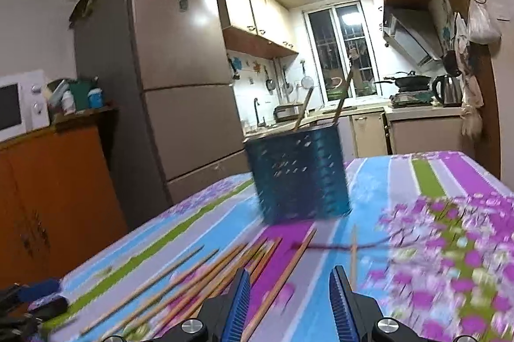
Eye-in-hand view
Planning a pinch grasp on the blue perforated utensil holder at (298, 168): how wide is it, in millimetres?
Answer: 139 mm
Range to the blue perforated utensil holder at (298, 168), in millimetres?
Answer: 396 mm
